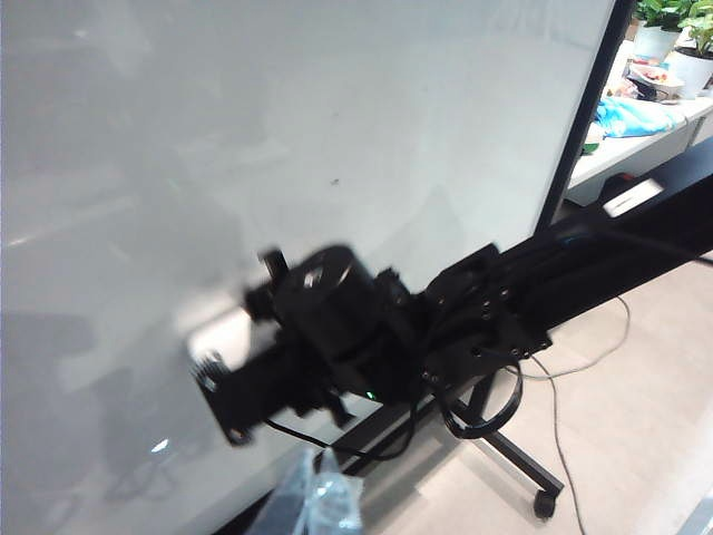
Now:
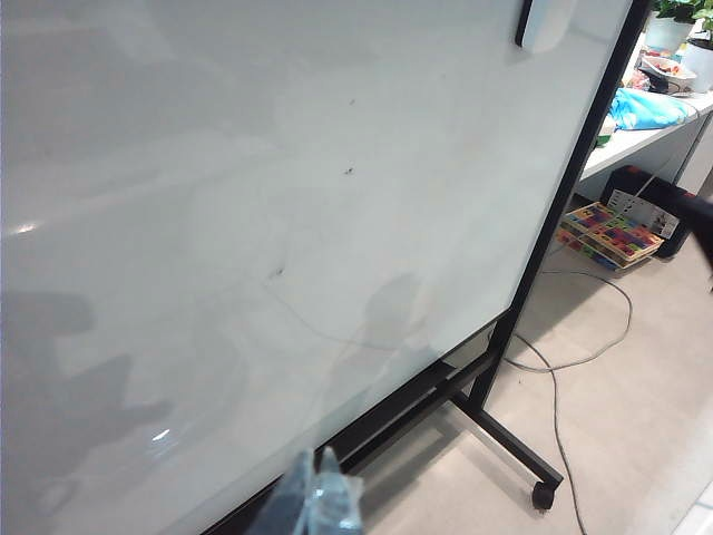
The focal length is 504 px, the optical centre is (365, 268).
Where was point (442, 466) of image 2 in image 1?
[443, 476]
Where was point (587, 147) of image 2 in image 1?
[576, 155]
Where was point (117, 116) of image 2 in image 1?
[113, 131]
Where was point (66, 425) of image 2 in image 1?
[65, 435]
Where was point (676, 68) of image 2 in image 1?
[664, 76]
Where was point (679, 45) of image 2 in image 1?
[666, 53]
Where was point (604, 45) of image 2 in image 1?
[587, 52]
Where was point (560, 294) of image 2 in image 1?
hidden
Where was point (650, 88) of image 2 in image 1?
[638, 96]
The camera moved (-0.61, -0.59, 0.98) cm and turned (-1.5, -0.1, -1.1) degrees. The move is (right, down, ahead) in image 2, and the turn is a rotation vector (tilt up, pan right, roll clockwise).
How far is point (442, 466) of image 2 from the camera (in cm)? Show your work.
In image 1: (443, 476)
Lens distortion: small
Without the rotation = (443, 476) rotated by (1.5, 0.1, 1.1) degrees = (439, 462)
Parallax in y = 462 - 466 = -4 px, too small to triangulate
Estimated depth: about 130.6 cm
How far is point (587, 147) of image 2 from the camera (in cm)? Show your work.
In image 1: (576, 155)
Lens distortion: small
Without the rotation = (576, 155) rotated by (1.5, 0.1, 1.1) degrees = (581, 145)
Parallax in x = 581 - 587 = -6 px, too small to triangulate
Estimated depth: about 87.2 cm
